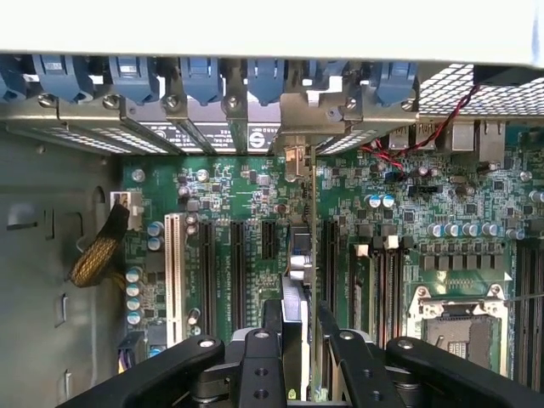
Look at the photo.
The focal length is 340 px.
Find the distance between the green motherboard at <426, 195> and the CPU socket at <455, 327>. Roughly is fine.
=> Around 10 cm.
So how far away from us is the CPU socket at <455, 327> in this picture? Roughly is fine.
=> Around 23 cm.
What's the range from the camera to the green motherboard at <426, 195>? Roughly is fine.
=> Around 23 cm.
